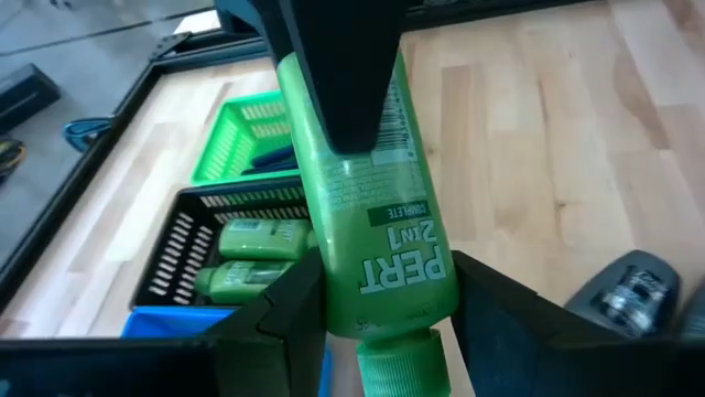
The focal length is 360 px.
Now find how far the cap at column 404, row 366 is from the point at column 323, row 272. Answer in millimeters.
=> 30 millimetres
Where along the depth axis is the cap at column 404, row 366, counting from the camera (millimeters)?
=> 87 millimetres
From this vantage point, how far off is the point at column 393, row 214 (millimeters)?
=> 89 millimetres
i need the depth for the point at column 323, row 272
Answer in millimeters.
=> 88 millimetres
the depth at the point at column 549, row 15 (millimeters)?
=> 417 millimetres
Less than 1000 millimetres from the camera: is that where the point at column 36, row 157 is? Write 1 for yes and 0 for no.
=> 0
